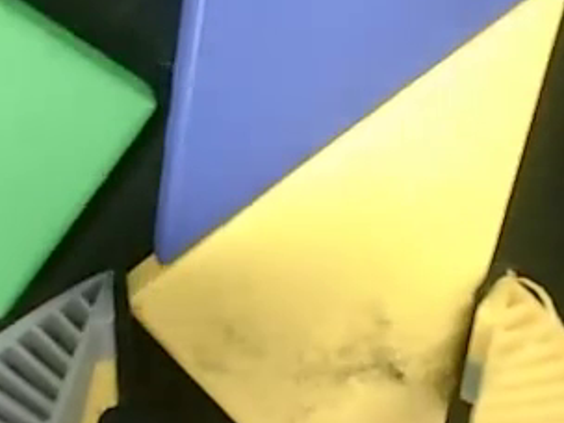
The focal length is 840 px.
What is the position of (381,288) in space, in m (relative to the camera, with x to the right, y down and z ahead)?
(0.013, 0.010, 0.113)

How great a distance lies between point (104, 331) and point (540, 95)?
65 mm

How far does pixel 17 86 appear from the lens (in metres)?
0.09

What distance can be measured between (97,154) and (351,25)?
0.111ft

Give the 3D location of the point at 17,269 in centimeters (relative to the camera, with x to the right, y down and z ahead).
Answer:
(-3.3, 0.7, 10.3)

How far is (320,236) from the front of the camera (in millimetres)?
109

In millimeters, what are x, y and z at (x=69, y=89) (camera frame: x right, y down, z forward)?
(-25, -14, 95)

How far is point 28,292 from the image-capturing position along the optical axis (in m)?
0.11

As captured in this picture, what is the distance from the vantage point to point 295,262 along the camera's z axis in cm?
11.0

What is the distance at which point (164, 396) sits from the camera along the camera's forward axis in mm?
123

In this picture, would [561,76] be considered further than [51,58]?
Yes

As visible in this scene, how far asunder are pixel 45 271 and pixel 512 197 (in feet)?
0.21

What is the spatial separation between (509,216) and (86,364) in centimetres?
6.1

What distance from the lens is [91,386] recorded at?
10.4cm

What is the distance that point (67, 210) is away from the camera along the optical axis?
0.10 m

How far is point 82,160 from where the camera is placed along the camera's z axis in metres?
0.10

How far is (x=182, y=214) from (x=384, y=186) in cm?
2.6

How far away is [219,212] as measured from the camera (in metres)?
0.11
